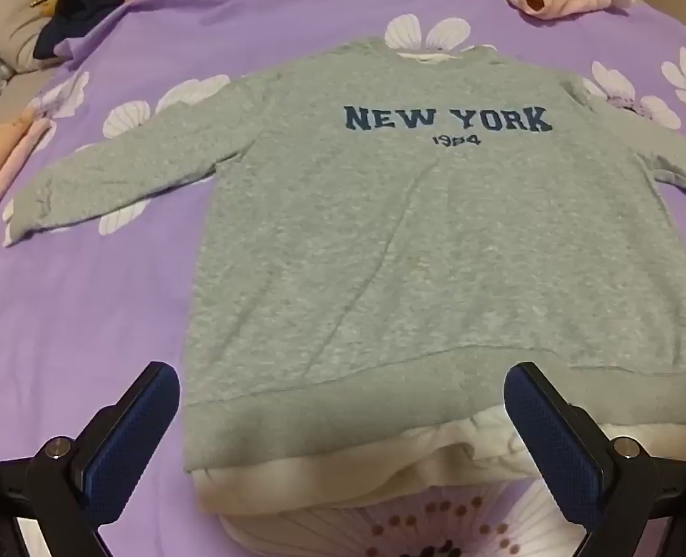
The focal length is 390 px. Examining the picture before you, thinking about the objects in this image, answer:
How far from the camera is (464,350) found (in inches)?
8.34

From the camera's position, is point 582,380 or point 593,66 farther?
point 593,66

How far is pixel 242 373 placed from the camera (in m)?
0.22

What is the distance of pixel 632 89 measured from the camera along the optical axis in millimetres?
407

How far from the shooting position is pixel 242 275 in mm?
259

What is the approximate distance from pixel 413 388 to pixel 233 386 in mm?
102

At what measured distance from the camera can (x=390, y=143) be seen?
0.33 metres

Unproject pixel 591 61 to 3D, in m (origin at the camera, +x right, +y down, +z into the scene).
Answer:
(0.374, -0.318, 0.423)

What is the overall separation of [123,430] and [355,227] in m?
0.22

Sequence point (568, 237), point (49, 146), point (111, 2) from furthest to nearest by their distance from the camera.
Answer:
point (111, 2), point (49, 146), point (568, 237)

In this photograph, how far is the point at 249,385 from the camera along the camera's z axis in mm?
212

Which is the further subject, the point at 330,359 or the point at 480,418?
the point at 330,359

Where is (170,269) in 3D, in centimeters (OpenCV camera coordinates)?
(-13.0, -0.5, 27.2)

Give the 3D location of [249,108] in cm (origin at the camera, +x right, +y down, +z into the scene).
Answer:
(-9.8, -17.5, 36.6)

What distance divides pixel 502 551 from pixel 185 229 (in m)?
0.32

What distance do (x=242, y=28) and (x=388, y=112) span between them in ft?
1.03

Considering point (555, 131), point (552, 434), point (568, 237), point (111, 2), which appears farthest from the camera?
point (111, 2)

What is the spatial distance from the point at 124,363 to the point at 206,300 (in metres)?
0.07

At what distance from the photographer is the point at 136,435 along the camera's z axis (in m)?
0.08

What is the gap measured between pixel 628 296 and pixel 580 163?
14.4cm

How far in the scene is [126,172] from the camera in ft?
1.08

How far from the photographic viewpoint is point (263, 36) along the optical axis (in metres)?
0.47

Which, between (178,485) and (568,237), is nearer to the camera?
(178,485)
